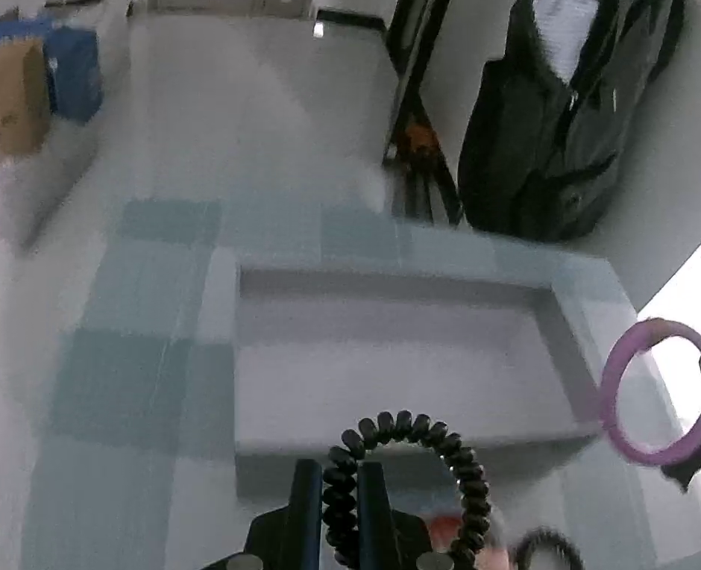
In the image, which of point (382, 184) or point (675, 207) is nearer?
point (675, 207)

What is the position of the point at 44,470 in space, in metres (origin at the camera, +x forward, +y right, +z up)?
(0.178, -0.153, -0.085)

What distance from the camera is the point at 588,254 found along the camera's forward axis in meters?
0.597

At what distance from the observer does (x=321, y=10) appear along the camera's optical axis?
209.6cm

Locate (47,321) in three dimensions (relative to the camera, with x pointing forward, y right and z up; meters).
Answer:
(0.696, -0.541, -0.043)

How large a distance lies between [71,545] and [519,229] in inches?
23.25

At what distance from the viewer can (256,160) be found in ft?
3.687

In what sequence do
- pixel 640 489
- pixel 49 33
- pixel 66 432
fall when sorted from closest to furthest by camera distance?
pixel 66 432, pixel 640 489, pixel 49 33

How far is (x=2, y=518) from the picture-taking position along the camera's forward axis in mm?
459

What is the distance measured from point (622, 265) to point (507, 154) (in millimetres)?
203

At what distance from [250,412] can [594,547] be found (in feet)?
0.707

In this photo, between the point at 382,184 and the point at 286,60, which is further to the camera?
the point at 286,60

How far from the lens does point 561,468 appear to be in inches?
9.59

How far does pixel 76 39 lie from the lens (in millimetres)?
933

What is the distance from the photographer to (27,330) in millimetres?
674

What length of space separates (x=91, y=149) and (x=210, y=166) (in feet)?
1.030

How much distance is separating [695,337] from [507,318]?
15.4 cm

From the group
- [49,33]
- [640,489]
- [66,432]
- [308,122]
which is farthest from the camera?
[308,122]

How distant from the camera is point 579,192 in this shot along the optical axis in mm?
505

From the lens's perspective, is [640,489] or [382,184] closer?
[640,489]

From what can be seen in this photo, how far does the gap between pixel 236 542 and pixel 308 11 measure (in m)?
2.470

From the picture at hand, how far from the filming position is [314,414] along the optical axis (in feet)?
0.771

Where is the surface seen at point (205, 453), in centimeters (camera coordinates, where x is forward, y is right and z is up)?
(20.8, -7.2, -8.2)
